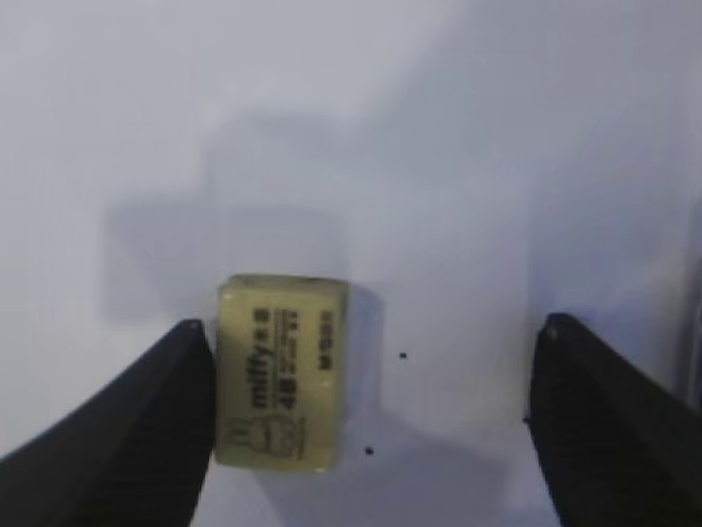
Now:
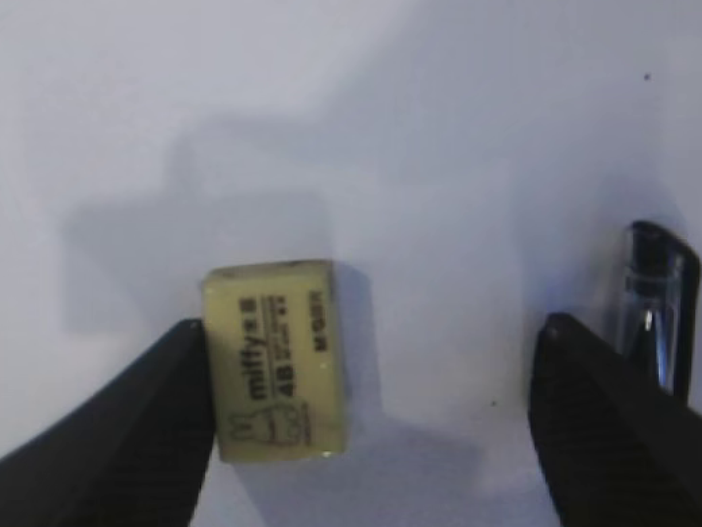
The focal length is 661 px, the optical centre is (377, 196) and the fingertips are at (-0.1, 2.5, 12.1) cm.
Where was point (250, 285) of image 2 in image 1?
[266, 296]
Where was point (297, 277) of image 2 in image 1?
[312, 295]
